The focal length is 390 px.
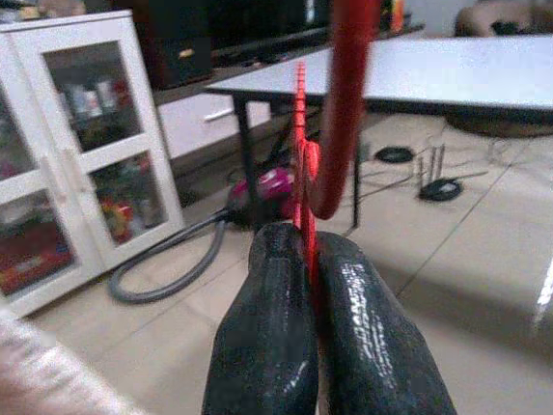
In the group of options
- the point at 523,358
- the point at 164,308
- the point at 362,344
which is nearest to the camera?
the point at 362,344

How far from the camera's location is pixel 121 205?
53.25 inches

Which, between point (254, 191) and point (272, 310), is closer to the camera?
point (272, 310)

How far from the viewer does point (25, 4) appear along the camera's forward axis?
117.6 centimetres

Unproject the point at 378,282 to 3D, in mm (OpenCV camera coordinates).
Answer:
(19, 14, 73)

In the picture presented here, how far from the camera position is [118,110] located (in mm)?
1258

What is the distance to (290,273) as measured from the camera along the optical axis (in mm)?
72

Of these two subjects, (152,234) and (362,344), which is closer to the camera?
(362,344)

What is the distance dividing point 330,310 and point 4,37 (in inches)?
49.58

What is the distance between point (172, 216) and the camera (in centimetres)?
146.7

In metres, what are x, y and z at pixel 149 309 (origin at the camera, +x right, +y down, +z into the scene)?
(-0.396, 0.317, 1.212)

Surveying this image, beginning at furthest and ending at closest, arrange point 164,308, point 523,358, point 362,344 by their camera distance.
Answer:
point 164,308 → point 523,358 → point 362,344

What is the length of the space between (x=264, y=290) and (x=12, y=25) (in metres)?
1.265

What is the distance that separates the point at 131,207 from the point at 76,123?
34.2cm

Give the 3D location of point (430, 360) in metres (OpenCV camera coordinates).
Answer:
(0.024, 0.024, 0.062)

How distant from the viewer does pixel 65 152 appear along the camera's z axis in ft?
3.802

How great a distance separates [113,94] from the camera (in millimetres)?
1236

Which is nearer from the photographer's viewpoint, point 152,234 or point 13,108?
point 13,108

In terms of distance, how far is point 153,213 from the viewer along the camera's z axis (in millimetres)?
1451

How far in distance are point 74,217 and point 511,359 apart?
1.264 meters

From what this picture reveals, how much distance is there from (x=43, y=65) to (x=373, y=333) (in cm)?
127.8

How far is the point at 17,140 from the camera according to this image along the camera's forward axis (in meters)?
1.080
